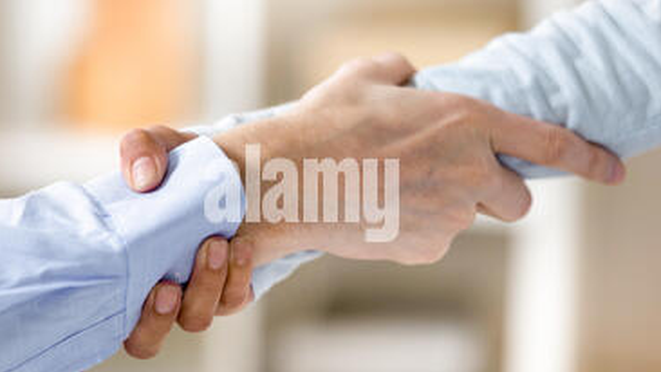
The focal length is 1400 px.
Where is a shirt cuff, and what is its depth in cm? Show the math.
Pixel: (172, 217)
Endpoints: (125, 334), (224, 154)
Apparent size = sqrt((224 - 125)**2 + (334 - 154)**2) = 205 px
True size ~ 8.5 cm
Depth = focal length * true size / apparent size = 1400 * 8.5 / 205 = 58.0 cm
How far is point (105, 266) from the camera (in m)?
0.555
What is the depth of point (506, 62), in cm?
65.8
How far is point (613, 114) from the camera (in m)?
0.637
